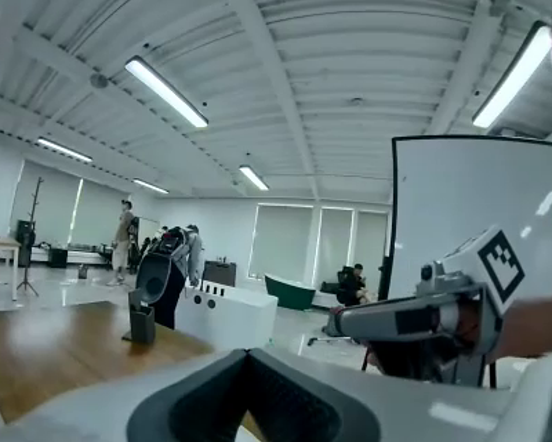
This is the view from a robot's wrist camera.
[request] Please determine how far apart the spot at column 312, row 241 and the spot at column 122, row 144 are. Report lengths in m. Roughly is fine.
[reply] 4.4
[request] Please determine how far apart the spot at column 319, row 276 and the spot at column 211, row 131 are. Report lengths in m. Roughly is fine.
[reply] 3.6
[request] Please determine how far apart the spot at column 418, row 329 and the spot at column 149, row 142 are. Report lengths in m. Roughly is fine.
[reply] 4.3
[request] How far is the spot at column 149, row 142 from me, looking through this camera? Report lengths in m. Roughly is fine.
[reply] 3.3
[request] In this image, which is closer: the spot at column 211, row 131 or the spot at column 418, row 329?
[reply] spot at column 418, row 329
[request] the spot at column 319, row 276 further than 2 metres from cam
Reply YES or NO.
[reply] YES
